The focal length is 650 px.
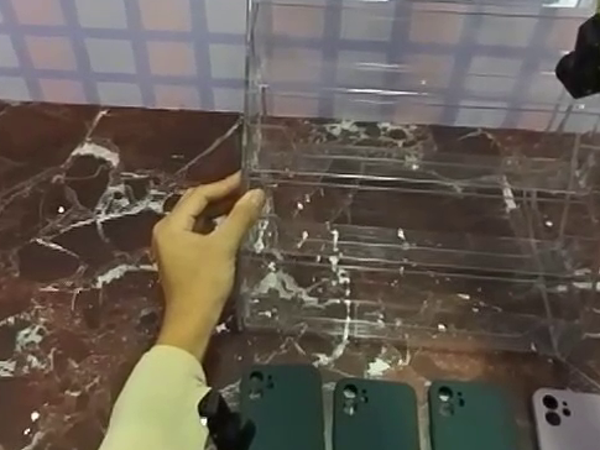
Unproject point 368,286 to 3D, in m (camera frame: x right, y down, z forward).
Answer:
(0.070, 0.062, 0.692)

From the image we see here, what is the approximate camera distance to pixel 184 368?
0.493m

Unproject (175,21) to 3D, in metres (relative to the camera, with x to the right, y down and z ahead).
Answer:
(-0.147, -0.238, 0.735)

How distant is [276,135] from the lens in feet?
2.705

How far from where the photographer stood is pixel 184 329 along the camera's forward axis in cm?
51.3

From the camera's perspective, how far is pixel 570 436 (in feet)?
1.976

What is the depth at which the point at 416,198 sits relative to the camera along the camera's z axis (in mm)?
765

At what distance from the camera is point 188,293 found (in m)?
0.522

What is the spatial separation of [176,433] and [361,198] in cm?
37.6

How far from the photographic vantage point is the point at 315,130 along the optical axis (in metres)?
0.828

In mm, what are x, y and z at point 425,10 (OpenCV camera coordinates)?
(139, -238, 710)

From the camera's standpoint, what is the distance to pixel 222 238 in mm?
545

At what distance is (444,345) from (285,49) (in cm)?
37.5

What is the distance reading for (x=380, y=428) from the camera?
600 mm
